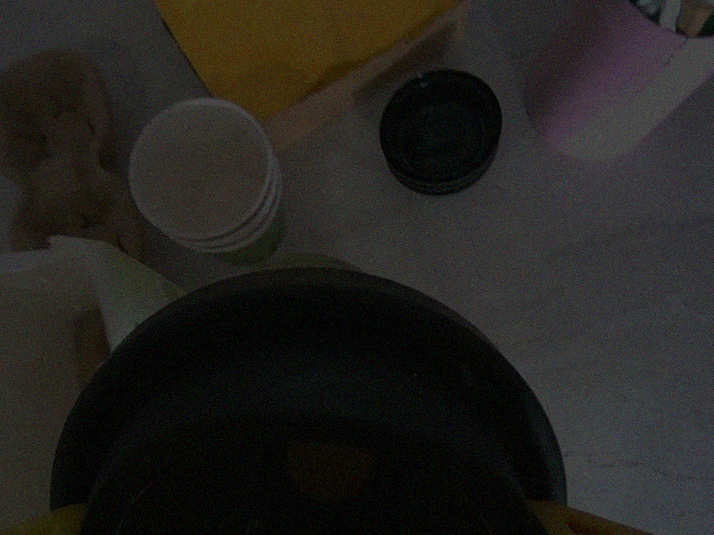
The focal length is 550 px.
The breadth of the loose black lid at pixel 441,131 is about 89 mm.
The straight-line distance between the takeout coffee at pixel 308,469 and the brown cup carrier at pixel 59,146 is 489 mm.
